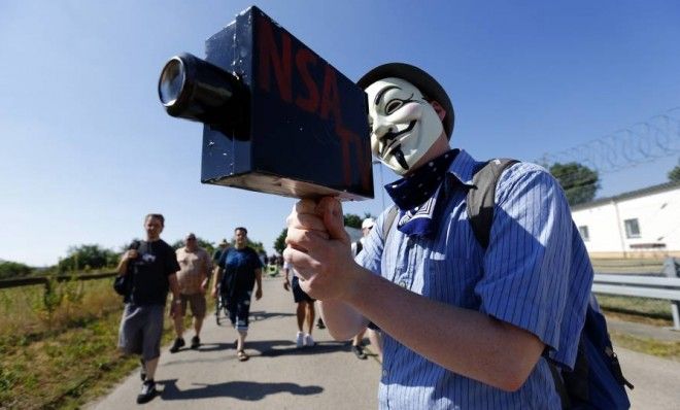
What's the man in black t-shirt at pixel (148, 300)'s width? approximately 0.48 m
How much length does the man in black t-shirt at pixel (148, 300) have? approximately 1.70 m
